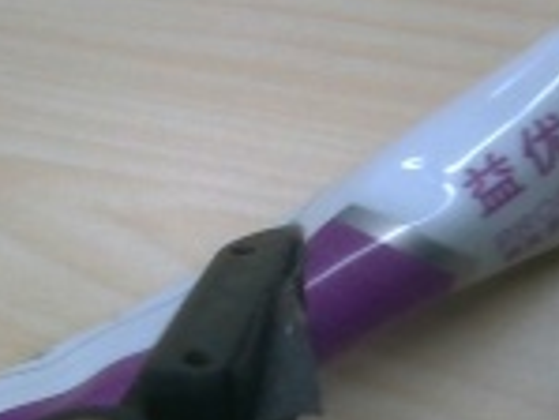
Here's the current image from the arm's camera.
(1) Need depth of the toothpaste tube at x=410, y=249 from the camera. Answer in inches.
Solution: about 4.3 in
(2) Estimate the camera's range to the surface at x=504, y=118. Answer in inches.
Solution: about 4.9 in
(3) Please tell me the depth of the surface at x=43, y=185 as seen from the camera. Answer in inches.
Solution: about 7.4 in
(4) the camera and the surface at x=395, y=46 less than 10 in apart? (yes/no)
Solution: yes
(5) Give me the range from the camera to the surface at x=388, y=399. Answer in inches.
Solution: about 5.7 in
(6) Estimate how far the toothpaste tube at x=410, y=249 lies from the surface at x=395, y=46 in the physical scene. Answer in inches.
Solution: about 2.9 in
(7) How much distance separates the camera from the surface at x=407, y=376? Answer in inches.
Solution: about 5.7 in
